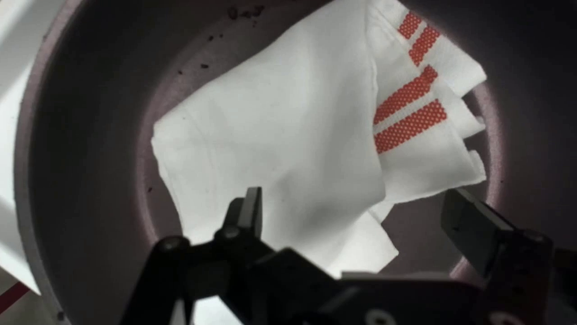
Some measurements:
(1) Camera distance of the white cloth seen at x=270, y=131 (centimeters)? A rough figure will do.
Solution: 20 centimeters
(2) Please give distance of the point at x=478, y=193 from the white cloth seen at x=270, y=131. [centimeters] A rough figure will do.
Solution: 15 centimeters
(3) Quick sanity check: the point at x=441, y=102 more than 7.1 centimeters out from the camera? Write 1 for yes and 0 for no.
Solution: 1
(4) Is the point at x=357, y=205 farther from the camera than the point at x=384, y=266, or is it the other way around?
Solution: the point at x=384, y=266
